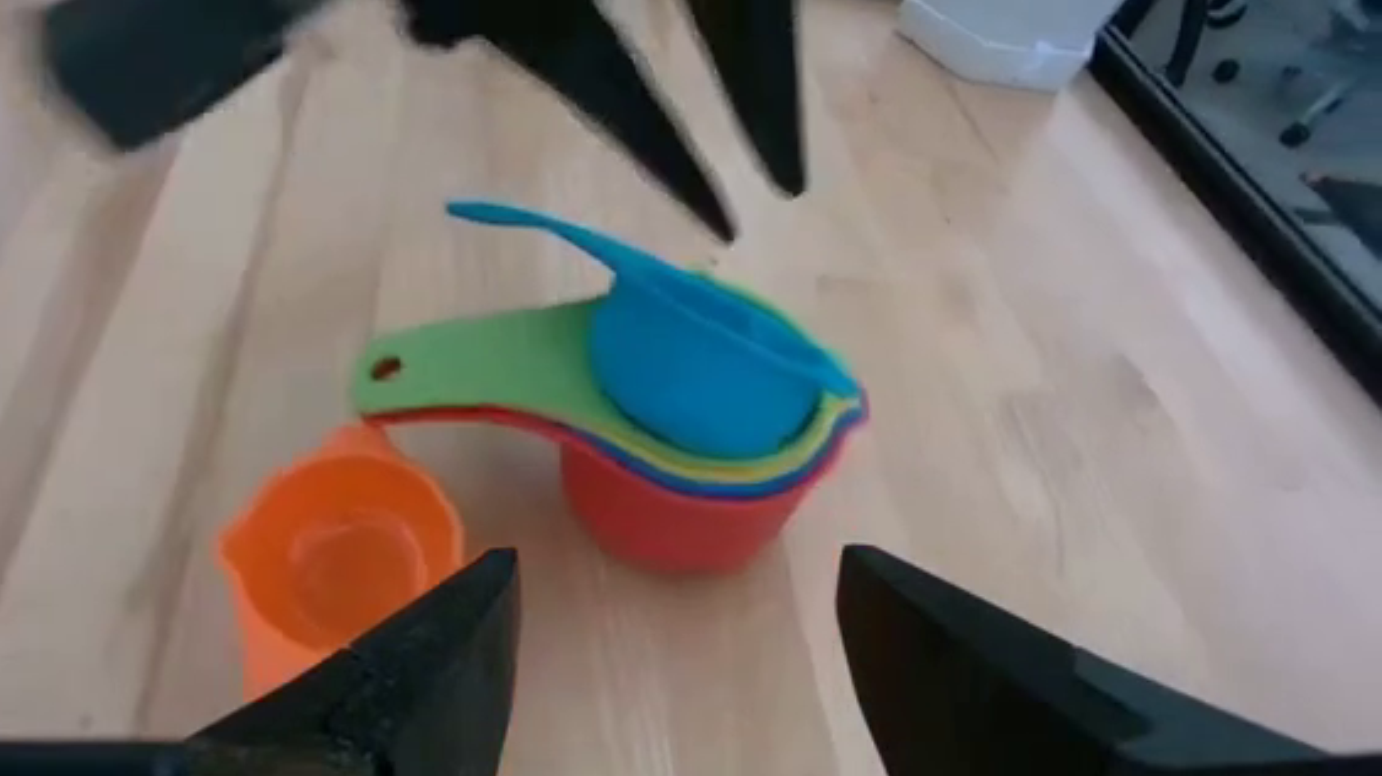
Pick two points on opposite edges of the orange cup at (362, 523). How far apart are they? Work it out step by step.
Physical span ≈ 6.0 cm
Edge pixels: (237, 607), (431, 478)
Span in pixels = √((431 - 237)² + (607 - 478)²) = 233 px
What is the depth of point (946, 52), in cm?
49.4
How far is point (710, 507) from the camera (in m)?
0.213
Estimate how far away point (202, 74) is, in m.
0.115
